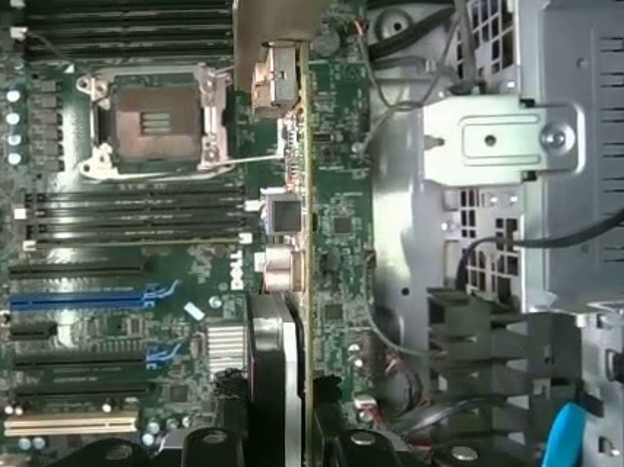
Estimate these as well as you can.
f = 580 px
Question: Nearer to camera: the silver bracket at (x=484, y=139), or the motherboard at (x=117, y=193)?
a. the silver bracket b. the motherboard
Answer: a. the silver bracket

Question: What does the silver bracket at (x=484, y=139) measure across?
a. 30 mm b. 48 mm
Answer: b. 48 mm

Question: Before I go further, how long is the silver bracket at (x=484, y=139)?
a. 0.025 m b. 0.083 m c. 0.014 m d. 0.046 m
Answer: b. 0.083 m

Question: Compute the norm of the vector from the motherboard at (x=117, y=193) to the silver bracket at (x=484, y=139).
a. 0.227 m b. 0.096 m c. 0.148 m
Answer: a. 0.227 m

